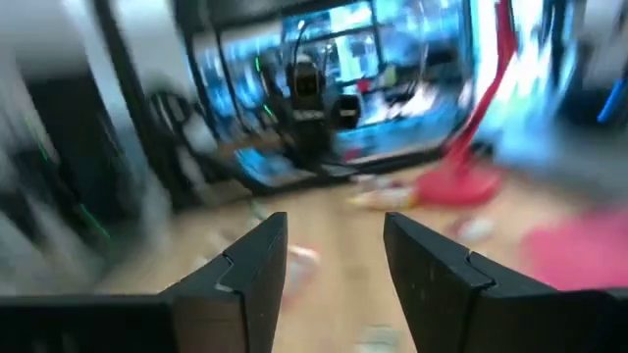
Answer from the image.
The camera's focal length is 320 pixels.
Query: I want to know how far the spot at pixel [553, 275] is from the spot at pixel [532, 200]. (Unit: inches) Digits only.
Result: 7.5
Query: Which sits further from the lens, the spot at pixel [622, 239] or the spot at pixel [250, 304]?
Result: spot at pixel [622, 239]
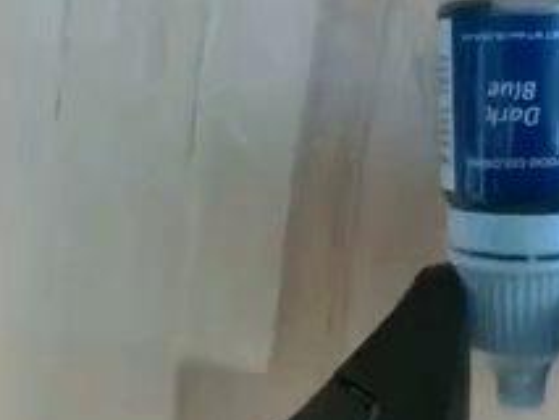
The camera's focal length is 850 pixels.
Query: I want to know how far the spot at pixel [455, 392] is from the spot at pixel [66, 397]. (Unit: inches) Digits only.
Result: 3.1
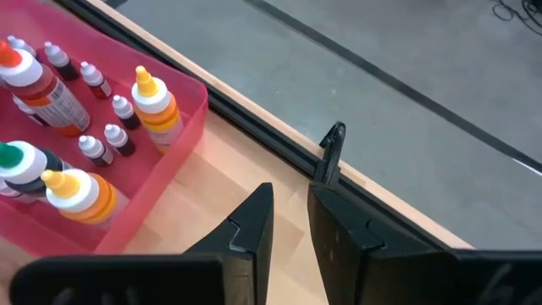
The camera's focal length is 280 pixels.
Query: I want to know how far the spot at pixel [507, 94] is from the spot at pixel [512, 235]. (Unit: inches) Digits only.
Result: 34.5
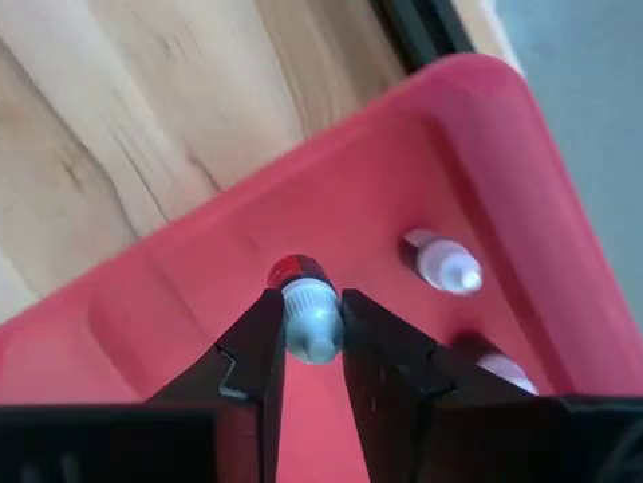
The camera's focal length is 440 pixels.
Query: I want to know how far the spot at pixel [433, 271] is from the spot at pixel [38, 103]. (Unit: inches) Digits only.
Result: 6.6
